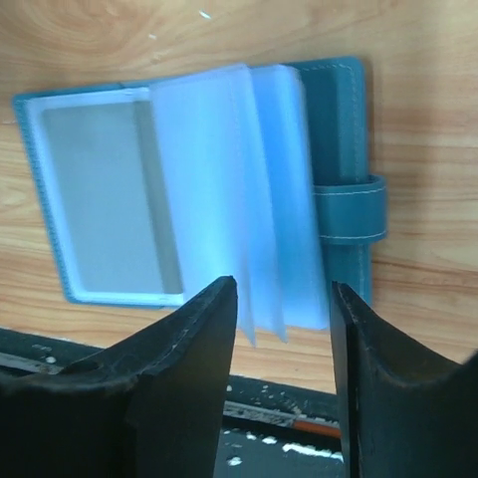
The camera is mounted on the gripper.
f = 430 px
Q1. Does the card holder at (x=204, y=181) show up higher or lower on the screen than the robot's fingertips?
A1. Higher

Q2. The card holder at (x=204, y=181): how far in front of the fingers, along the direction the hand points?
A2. About 3.2 cm

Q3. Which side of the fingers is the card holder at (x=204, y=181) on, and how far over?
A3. 2.8 cm left

